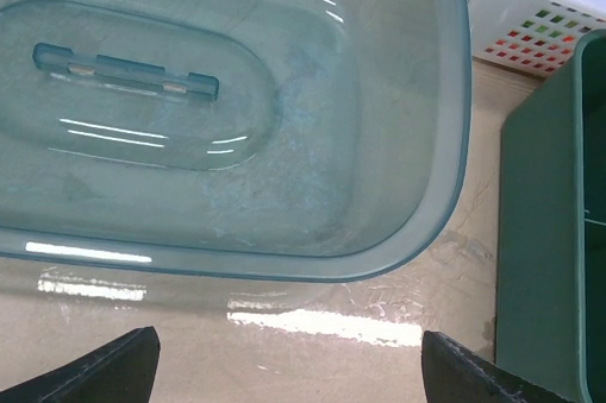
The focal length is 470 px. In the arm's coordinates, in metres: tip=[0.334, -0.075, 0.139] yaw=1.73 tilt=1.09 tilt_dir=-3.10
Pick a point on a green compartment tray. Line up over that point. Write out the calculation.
Green compartment tray: pixel (593, 288)
Going straight down, the gripper lands at: (246, 356)
Offset right in the picture: about 0.223 m
Offset up in the picture: about 0.044 m
Picture right, in the arm's axes = (cos(yaw), sin(yaw)) = (cos(1.73), sin(1.73)) = (-0.159, 0.987)
Picture up, in the arm's axes = (-sin(yaw), cos(yaw)) = (-0.987, -0.159)
Move = offset right * picture right + offset up * picture up = 0.223 * (-0.159, 0.987) + 0.044 * (-0.987, -0.159) = (-0.079, 0.213) m
New position = tip + move = (0.334, -0.075) + (-0.079, 0.213) = (0.255, 0.138) m
Length of the move = sqrt((-0.079)^2 + 0.213^2) = 0.227 m
Lined up before moving (within 0.02 m)? 0.227 >= 0.02, so no
